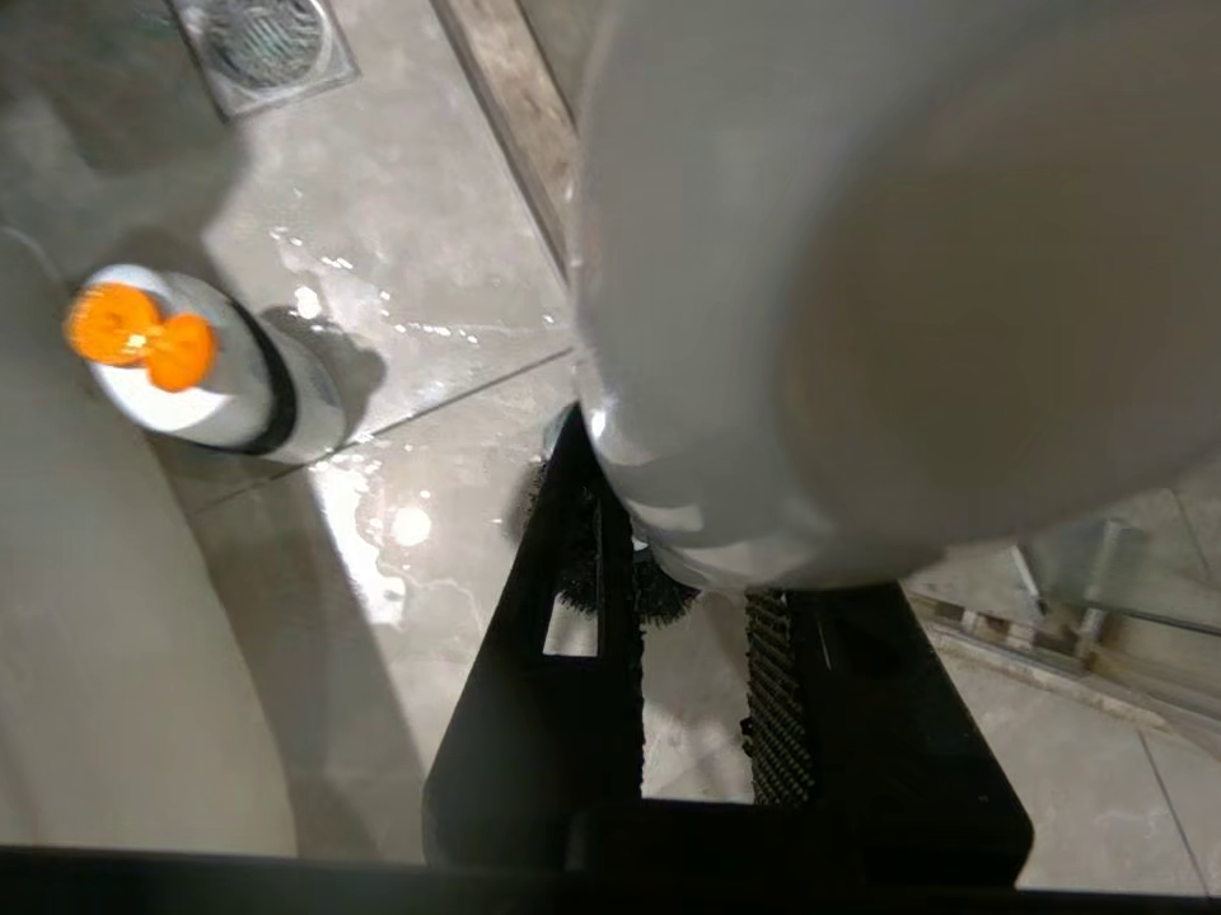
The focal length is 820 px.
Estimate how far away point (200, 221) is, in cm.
54.7
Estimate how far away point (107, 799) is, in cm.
34.3
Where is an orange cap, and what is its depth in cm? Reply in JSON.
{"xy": [118, 334], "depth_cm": 29.5}
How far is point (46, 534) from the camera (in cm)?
38.0
